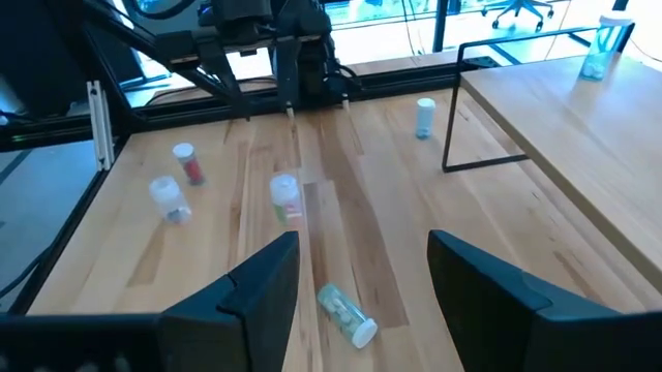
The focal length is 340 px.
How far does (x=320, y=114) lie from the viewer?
62.3 centimetres

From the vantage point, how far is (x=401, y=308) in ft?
1.101

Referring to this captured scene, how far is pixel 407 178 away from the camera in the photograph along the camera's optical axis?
478 mm

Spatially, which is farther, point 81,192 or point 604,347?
point 81,192

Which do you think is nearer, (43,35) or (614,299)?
(614,299)

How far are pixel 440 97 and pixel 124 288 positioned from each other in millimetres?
580

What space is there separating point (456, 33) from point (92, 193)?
10.669 ft

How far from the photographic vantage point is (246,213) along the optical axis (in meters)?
0.447

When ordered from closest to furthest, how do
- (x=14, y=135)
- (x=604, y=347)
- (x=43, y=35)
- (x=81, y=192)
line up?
(x=604, y=347)
(x=81, y=192)
(x=14, y=135)
(x=43, y=35)

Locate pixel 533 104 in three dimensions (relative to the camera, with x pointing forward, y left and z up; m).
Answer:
(0.326, -0.190, 0.080)

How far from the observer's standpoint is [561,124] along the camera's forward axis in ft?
0.976

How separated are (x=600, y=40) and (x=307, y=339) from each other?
1.418 ft

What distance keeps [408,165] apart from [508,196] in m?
0.140

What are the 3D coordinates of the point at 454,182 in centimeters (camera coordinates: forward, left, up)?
(46.3, -16.0, 0.6)

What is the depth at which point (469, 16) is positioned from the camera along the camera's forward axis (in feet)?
11.061

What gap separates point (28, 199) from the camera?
50.4 centimetres

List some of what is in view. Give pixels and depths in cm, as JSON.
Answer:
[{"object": "green bottle", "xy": [347, 313], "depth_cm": 31.8}]

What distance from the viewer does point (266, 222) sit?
1.423 ft
